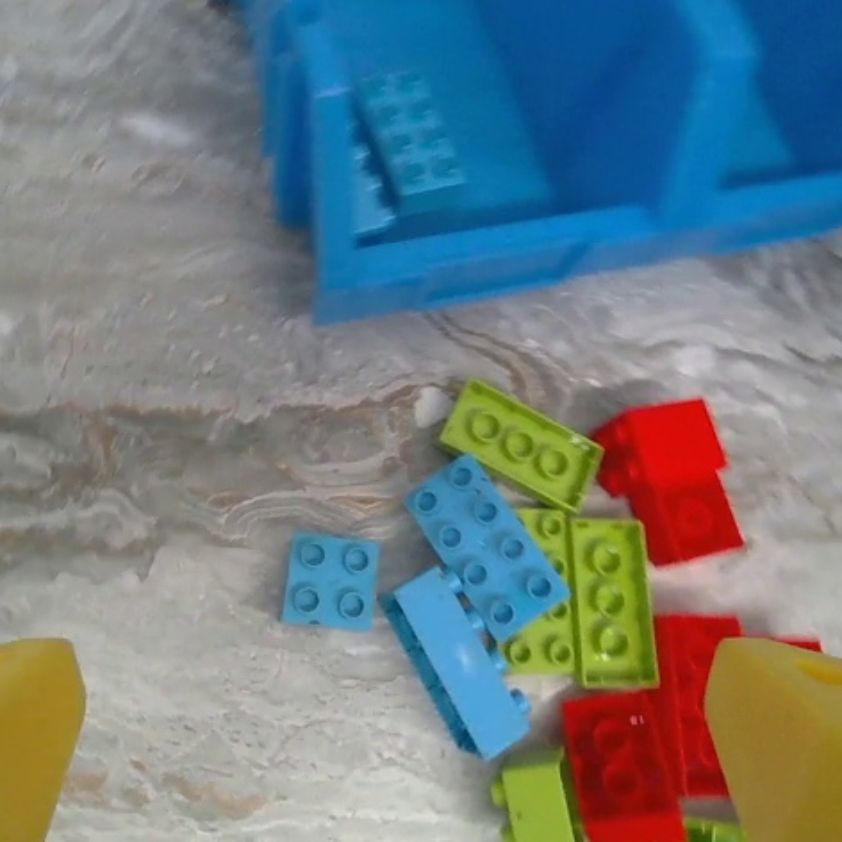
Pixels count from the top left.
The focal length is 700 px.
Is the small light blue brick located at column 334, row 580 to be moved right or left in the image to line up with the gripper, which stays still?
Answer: Right
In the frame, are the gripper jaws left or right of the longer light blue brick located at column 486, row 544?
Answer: Left
